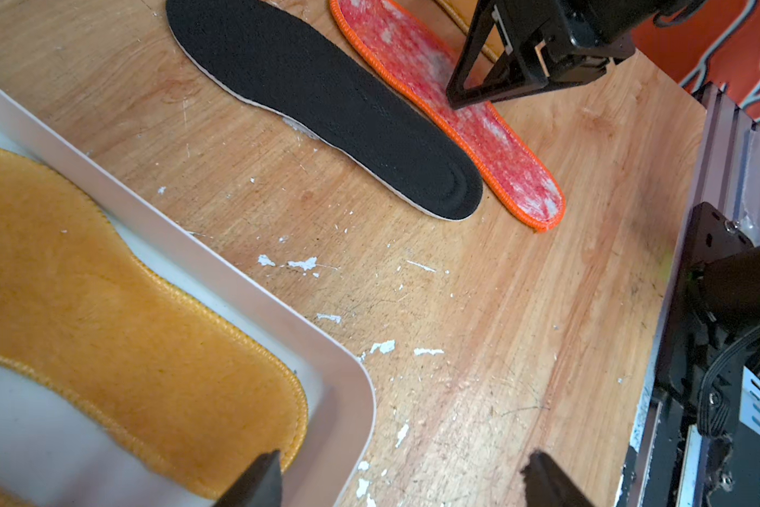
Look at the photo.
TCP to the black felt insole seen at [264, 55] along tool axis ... 21 cm
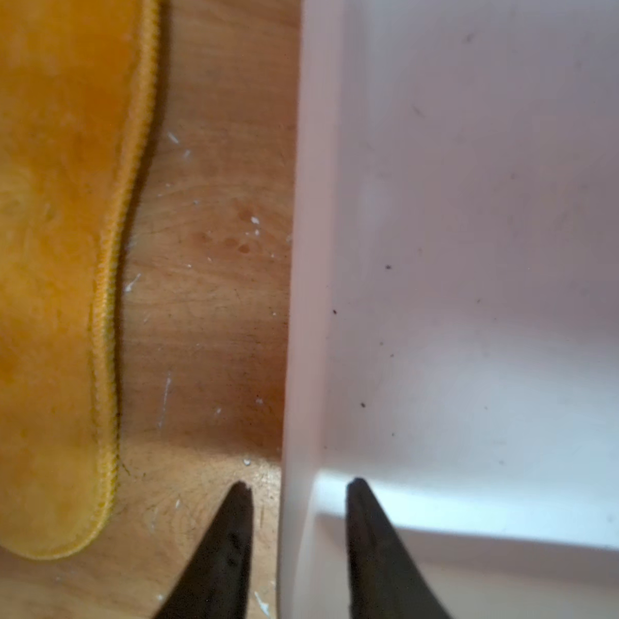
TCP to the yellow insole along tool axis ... 8 cm
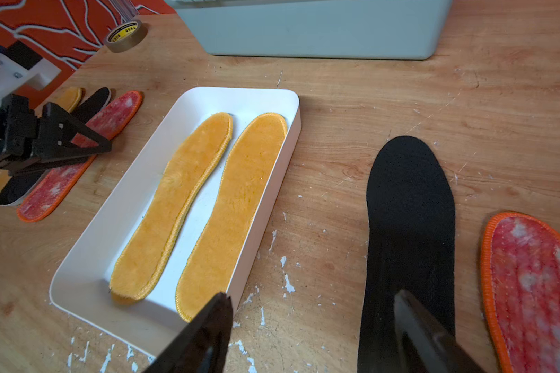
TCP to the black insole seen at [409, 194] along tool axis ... 14 cm
